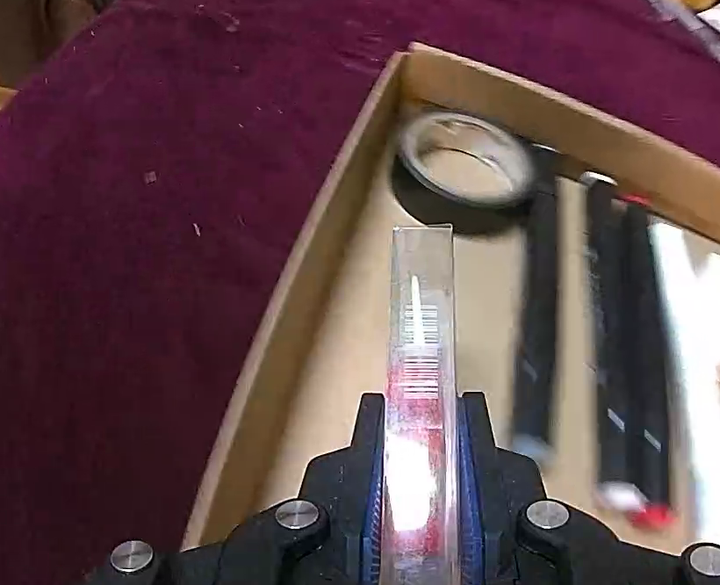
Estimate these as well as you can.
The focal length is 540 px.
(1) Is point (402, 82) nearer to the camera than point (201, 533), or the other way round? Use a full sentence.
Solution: In this photo, of point (201, 533) and point (402, 82), the one closer to the camera is point (201, 533).
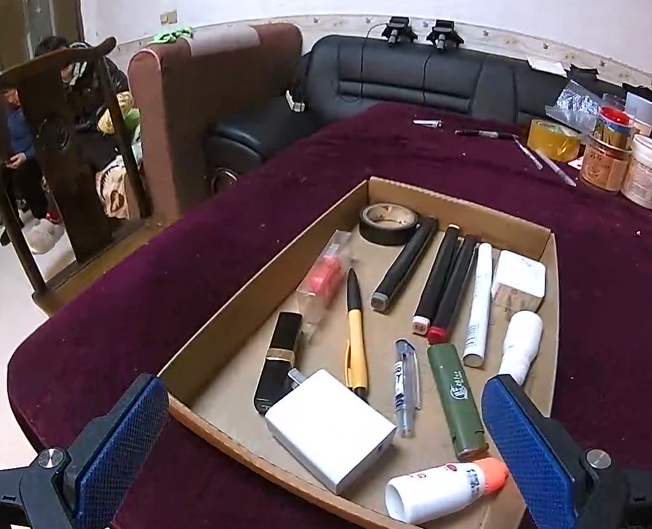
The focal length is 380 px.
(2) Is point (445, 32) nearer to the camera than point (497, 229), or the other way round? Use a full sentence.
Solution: In this photo, of point (497, 229) and point (445, 32), the one closer to the camera is point (497, 229).
